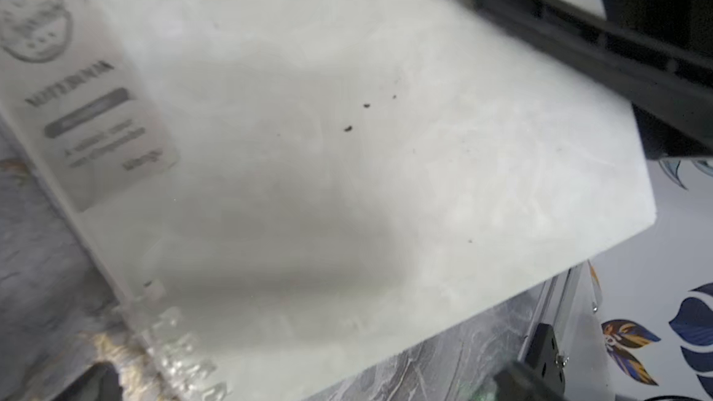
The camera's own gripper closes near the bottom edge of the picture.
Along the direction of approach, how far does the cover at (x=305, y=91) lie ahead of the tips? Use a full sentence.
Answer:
In the gripper's forward direction, the gap from the tips to the cover at (x=305, y=91) measures 4.3 cm.
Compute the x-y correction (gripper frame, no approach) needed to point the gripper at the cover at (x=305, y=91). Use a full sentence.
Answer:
Aligning the claw with the cover at (x=305, y=91) in the gripper's frame takes 0.2 cm left and 5.2 cm up.
